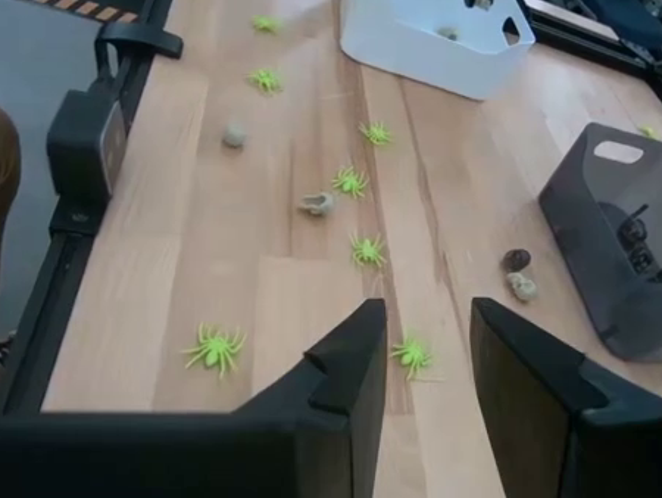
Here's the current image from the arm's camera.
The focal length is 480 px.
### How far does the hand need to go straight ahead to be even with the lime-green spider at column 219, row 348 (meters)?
0.122

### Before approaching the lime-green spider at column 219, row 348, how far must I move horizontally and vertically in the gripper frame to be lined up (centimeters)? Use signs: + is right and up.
[-9.6, -9.2]

